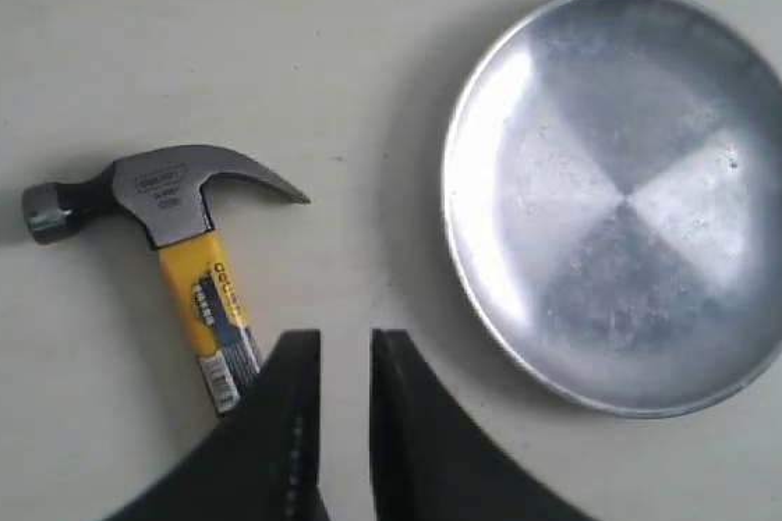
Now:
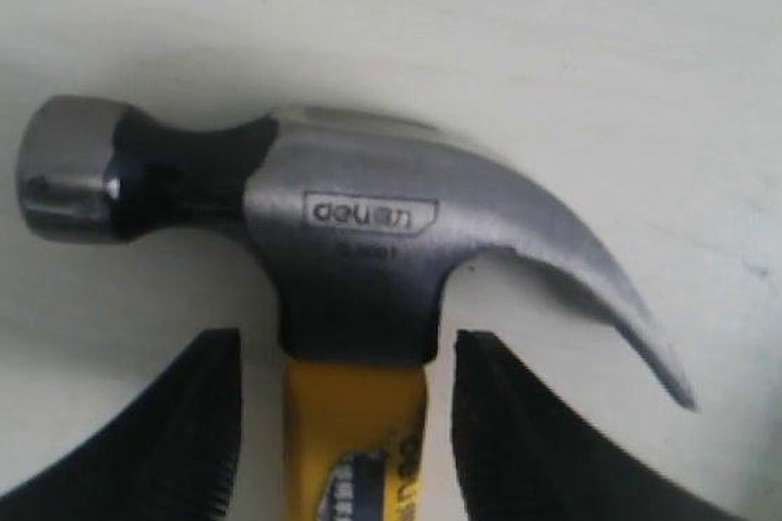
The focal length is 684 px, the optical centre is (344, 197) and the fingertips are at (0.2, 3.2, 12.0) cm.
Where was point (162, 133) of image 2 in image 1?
[71, 186]
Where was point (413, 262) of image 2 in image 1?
[185, 190]
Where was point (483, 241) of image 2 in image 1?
[207, 173]
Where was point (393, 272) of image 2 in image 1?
[180, 197]
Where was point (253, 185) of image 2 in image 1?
[114, 185]
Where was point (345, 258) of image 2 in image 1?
[159, 199]
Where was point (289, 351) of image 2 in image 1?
[154, 246]
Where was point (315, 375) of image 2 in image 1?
[168, 252]
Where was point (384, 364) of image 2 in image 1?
[193, 235]
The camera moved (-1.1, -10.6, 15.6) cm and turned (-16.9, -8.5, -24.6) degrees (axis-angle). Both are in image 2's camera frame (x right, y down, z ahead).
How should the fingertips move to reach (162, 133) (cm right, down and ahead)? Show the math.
Same point in image 1: (71, 186)
Lens distortion: small
Corrected for the turn = (71, 186) rotated by (16.9, 8.5, 24.6) degrees = (239, -109)
Shift in y = -109 - 133 = -242 px
Pixels from centre = -109 - 197 = -306 px
Depth = (focal length * move down - pixels from centre * move ahead) / shift = (684 * (-10.6) - (-306) * 15.6) / (-242) = (-7250.4 - (-4773.6)) / (-242) = -2476.8 / (-242) = 10.2 cm
Right of the camera = (x - centre x) * depth / focal length = (162 - 344) * 10.2 / 684 = -2.7 cm
Down from the camera = (y - centre y) * depth / focal length = (133 - 197) * 10.2 / 684 = -1.0 cm
Offset = (right, down, depth) - fingertips = (-2.7, -1.0, 10.2) - (0.2, 3.2, 12.0) = (-2.9, -4.2, -1.8) cm
Would the fingertips close on that exact spot? no
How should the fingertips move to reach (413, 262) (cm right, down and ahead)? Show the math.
Same point in image 1: (185, 190)
Lens distortion: small
Corrected for the turn = (185, 190) rotated by (16.9, 8.5, 24.6) degrees = (343, -58)
Shift in y = -58 - 262 = -320 px
Pixels from centre = -58 - 197 = -255 px
Depth = (focal length * move down - pixels from centre * move ahead) / shift = (684 * (-10.6) - (-255) * 15.6) / (-320) = (-7250.4 - (-3978)) / (-320) = -3272.4 / (-320) = 10.2 cm
Right of the camera = (x - centre x) * depth / focal length = (413 - 344) * 10.2 / 684 = 1.0 cm
Down from the camera = (y - centre y) * depth / focal length = (262 - 197) * 10.2 / 684 = 1.0 cm
Offset = (right, down, depth) - fingertips = (1.0, 1.0, 10.2) - (0.2, 3.2, 12.0) = (0.8, -2.2, -1.8) cm
Would the fingertips close on that exact spot? no
